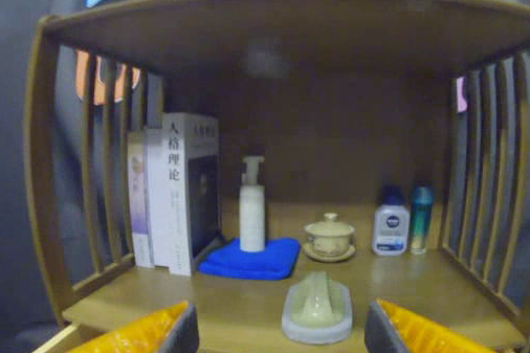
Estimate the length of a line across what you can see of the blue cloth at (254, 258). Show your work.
Real size ≈ 14.5 cm
Endpoints: (204, 258), (296, 258)
Apparent size = 296 - 204 = 92 px
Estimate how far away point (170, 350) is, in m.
0.099
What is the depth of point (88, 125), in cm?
37.8
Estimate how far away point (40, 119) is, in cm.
29.2
